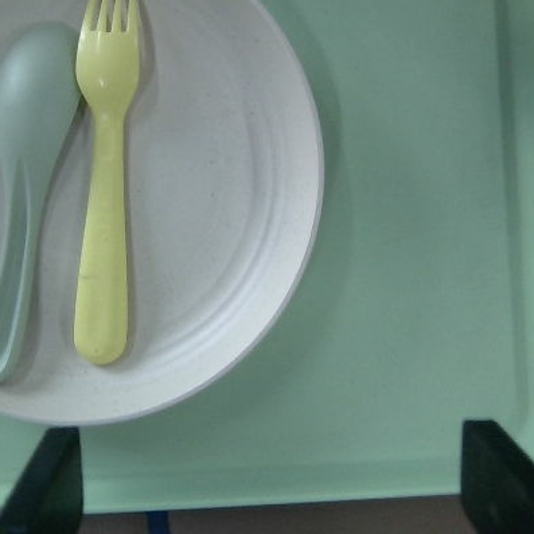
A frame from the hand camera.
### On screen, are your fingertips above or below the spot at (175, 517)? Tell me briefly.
In the photo, the fingertips are above the spot at (175, 517).

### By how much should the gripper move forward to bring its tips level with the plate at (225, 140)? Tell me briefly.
Still 0.117 m.

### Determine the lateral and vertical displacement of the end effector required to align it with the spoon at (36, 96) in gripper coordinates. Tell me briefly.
You'd move 0.087 m left and 0.095 m up.

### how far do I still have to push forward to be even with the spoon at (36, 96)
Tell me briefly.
About 0.103 m along the axis.

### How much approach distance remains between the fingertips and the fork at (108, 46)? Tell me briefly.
0.106 m forward.

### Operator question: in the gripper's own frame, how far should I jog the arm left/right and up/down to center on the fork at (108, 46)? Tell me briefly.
Go 0.059 m left and 0.115 m up.

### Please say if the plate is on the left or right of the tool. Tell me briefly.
The plate? left.

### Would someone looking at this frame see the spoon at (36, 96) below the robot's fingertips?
No.

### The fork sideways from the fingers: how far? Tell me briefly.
Looks like 0.059 m left.

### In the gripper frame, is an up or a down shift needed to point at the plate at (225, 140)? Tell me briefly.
You'd move up.

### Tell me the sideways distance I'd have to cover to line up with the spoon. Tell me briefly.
Maybe 0.087 m left.

